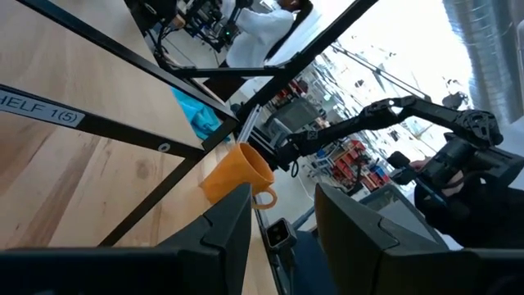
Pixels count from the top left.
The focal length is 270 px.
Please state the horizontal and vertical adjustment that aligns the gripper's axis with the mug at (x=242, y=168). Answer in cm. left by 4.4, then down by 11.5
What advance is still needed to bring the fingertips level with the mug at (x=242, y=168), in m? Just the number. 0.287
